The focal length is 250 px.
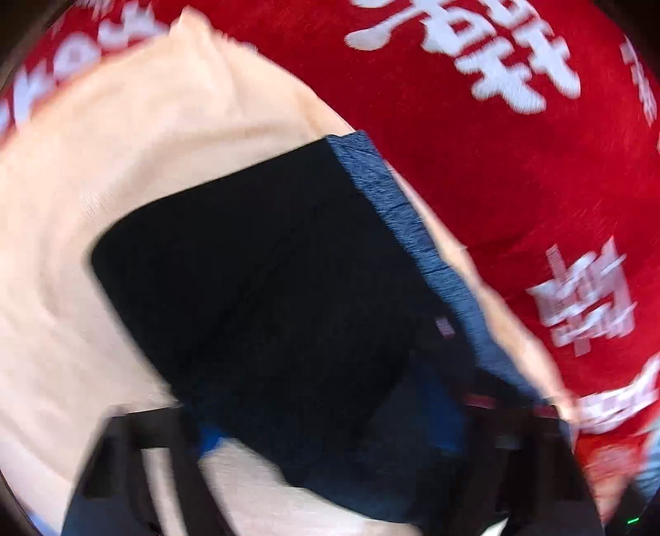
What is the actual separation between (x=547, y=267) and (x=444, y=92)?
0.20m

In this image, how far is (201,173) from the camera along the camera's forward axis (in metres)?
0.13

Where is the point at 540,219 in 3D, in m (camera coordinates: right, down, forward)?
(0.201, -0.060, 0.180)

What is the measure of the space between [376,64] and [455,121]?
8.1 centimetres

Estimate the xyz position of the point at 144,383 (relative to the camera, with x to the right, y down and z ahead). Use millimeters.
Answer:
(-97, 53, 97)

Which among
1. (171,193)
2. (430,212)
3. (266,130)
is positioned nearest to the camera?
(171,193)

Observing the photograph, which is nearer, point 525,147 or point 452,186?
point 525,147

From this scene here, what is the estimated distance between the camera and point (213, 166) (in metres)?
0.13

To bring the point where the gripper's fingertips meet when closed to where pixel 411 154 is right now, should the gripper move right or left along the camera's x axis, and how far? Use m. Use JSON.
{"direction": "right", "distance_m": 0.070}

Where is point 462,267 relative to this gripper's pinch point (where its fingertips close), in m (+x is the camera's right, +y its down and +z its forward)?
(0.130, -0.048, 0.102)

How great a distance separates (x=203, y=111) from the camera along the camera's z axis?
0.14 meters

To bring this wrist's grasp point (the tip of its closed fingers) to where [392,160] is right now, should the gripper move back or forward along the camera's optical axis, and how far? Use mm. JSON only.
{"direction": "forward", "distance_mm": 83}

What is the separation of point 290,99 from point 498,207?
0.21 m

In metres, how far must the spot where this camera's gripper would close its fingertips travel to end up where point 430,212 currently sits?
0.17

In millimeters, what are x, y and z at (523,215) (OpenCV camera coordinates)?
(181, -62, 187)

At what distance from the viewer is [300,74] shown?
0.18 meters

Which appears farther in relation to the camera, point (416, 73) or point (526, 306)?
point (526, 306)

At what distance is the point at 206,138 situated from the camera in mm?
134

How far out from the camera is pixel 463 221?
0.23 m

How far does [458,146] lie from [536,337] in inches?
10.78

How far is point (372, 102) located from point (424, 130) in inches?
2.02

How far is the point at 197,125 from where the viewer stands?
133 mm

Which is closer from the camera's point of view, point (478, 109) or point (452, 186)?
point (478, 109)

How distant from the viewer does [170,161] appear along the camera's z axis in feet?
0.39

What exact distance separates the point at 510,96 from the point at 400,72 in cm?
9.2

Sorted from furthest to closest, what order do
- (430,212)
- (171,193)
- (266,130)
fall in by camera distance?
(430,212), (266,130), (171,193)

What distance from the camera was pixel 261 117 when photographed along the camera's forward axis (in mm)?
158
